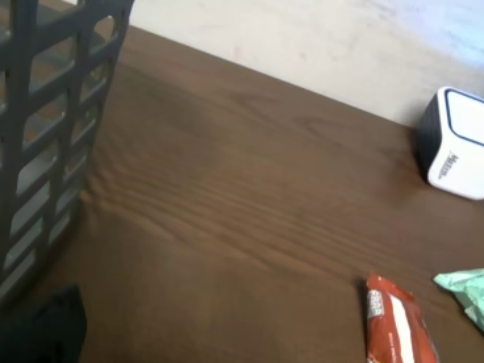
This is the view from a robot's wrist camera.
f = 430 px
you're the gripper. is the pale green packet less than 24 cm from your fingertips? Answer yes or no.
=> no
